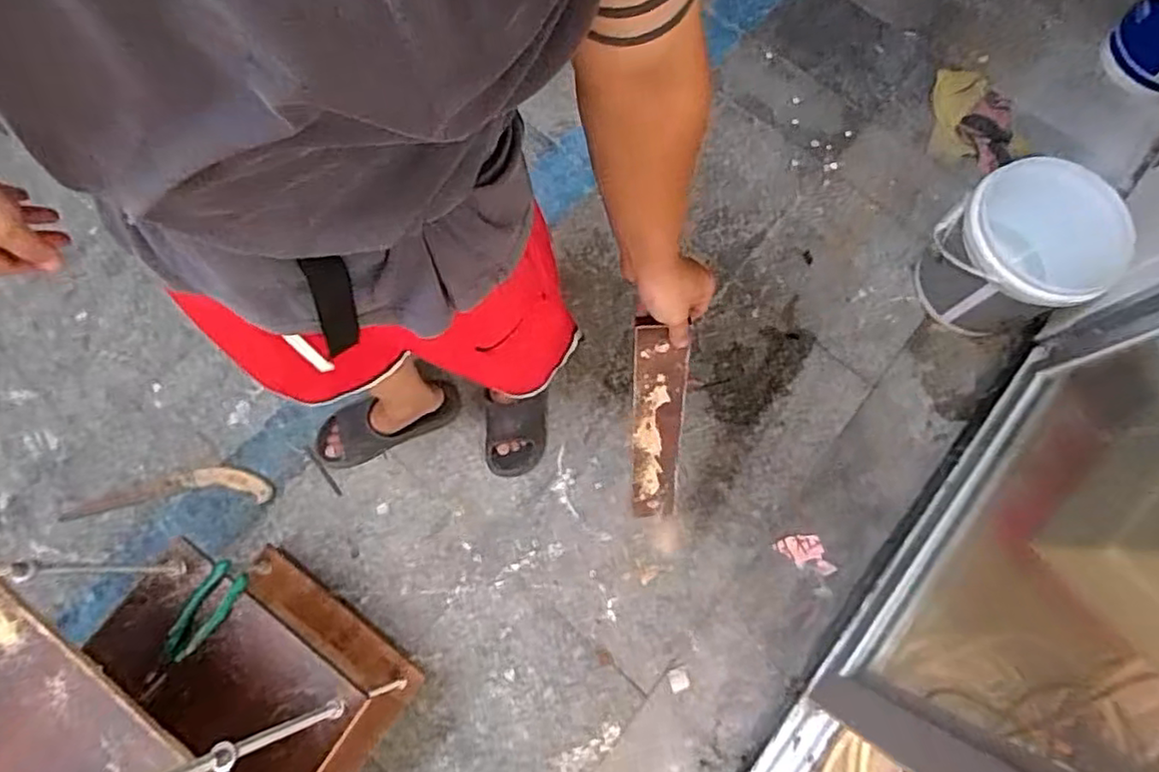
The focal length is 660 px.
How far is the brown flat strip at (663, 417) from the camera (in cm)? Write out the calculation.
Edge pixels: (659, 324), (654, 517)
Actual size ~ 26.0 cm
Size in pixels = sqrt((659 - 654)**2 + (517 - 324)**2) = 193 px
Depth = focal length * actual size / size in pixels = 660 * 26.0 / 193 = 88.9 cm
